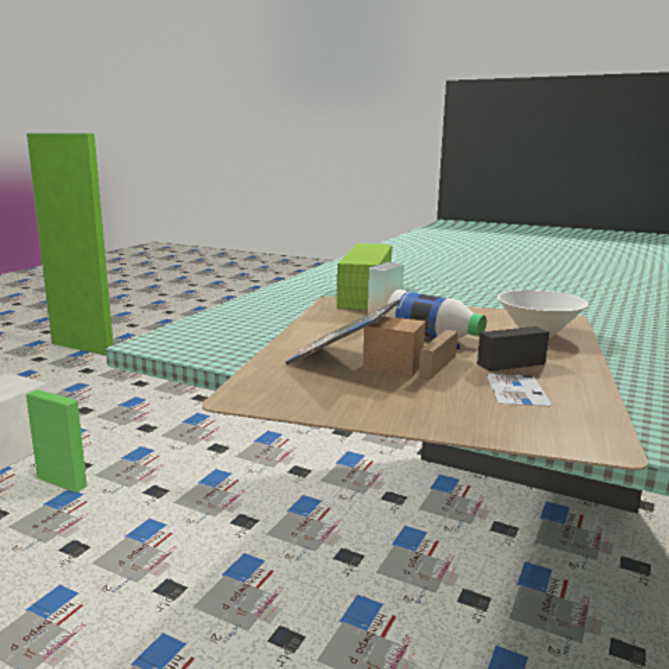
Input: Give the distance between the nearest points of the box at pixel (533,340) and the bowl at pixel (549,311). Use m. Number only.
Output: 0.055
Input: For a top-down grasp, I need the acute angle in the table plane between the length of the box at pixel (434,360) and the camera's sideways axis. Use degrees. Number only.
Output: 62
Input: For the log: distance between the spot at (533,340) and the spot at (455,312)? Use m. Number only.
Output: 0.113
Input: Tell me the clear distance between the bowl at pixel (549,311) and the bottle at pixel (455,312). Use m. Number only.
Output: 0.045
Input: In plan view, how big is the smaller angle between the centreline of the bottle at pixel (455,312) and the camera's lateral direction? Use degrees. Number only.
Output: 36
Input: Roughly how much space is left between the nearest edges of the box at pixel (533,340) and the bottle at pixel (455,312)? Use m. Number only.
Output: 0.052
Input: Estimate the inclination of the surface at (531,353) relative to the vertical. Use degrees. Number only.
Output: 0
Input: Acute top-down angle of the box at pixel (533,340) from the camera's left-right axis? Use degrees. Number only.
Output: 21
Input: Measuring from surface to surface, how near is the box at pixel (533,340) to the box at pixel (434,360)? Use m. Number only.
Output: 0.031
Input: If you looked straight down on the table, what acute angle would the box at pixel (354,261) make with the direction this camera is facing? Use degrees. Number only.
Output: 11
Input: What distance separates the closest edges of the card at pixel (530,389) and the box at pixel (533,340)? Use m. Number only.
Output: 0.009
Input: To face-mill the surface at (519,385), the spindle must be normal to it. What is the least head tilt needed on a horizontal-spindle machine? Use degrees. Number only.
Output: 90
